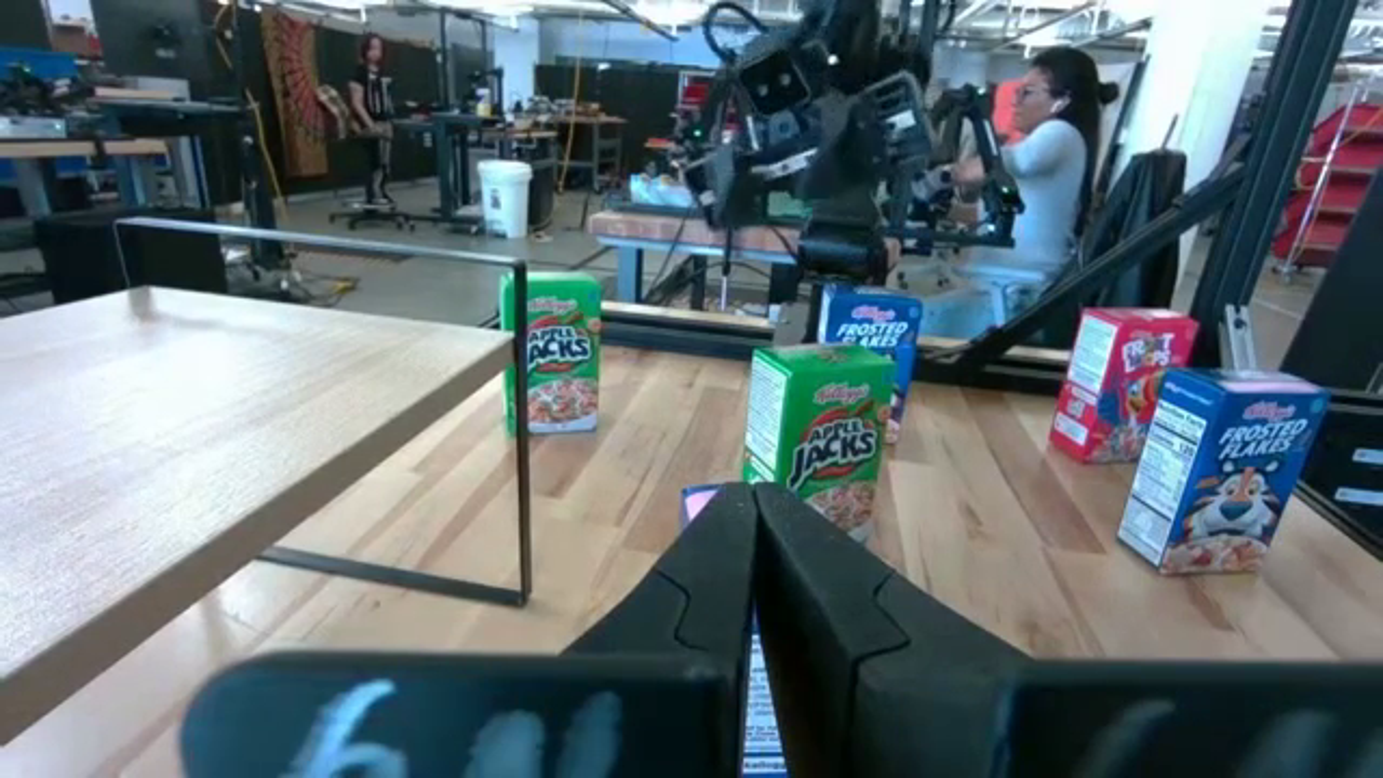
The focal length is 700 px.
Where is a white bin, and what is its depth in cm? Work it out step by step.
Pixel: (506, 173)
Opposite edges: (504, 161), (504, 234)
Span in the image = 234 - 161 = 73 px
True span: about 50.0 cm
Depth = focal length * true span / span in the image = 700 * 50.0 / 73 = 479.5 cm
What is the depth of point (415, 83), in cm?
480.2
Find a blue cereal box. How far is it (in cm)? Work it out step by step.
Pixel: (1237, 420)
Opposite edges: (1186, 571), (1252, 372)
Span in the image = sqrt((1252 - 1186)^2 + (571 - 372)^2) = 210 px
True span: about 12.6 cm
Depth = focal length * true span / span in the image = 700 * 12.6 / 210 = 42.0 cm
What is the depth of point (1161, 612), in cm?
39.3
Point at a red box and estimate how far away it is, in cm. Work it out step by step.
Pixel: (1131, 338)
Opposite edges: (1098, 462), (1143, 310)
Span in the image = sqrt((1143 - 1098)^2 + (462 - 310)^2) = 159 px
True span: about 12.7 cm
Depth = focal length * true span / span in the image = 700 * 12.7 / 159 = 55.9 cm
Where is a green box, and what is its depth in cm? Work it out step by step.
Pixel: (817, 385)
Opposite edges: (745, 427), (880, 445)
Span in the image = sqrt((880 - 745)^2 + (445 - 427)^2) = 136 px
True span: about 8.1 cm
Depth = focal length * true span / span in the image = 700 * 8.1 / 136 = 41.7 cm
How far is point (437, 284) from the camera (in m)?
4.42
